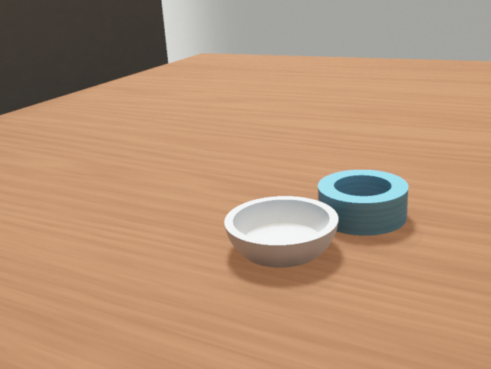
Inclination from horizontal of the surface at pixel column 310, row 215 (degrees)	69
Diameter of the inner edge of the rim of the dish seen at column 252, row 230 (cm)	5.0
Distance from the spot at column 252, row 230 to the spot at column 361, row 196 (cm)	6.1
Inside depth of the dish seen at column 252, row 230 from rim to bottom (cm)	1.2
